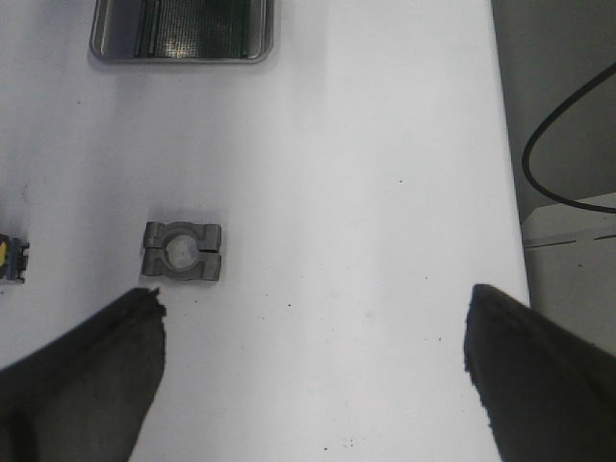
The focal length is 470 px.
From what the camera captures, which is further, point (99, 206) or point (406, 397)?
point (99, 206)

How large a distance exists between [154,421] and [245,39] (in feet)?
0.941

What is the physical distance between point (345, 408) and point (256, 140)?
20.0 cm

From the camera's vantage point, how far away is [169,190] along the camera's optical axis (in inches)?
13.78

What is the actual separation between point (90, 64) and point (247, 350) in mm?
257

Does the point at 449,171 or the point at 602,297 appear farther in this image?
the point at 602,297

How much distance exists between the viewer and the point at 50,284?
1.092ft

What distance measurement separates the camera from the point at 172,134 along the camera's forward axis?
36.2 cm

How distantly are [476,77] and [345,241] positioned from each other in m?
0.168

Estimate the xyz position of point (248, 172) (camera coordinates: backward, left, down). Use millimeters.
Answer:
(-353, 45, -28)

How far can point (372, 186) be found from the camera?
0.348m

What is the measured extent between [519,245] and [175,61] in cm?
29.3

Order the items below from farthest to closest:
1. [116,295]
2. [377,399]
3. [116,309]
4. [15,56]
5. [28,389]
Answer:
[15,56] → [116,295] → [377,399] → [116,309] → [28,389]

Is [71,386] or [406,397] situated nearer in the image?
[71,386]

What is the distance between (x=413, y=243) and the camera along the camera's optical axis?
13.23 inches

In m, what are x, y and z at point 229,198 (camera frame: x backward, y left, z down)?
(-0.348, 0.058, -0.008)

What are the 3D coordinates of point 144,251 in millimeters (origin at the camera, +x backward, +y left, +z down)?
(-336, 116, 30)

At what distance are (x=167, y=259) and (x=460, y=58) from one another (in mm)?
272

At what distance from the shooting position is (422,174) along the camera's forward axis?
350 millimetres

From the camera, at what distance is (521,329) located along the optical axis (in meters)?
0.086

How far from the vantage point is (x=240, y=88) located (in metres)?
0.373

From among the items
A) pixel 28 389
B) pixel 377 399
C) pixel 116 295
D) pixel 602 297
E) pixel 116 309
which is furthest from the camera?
pixel 602 297

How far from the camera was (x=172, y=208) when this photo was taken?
13.64 inches
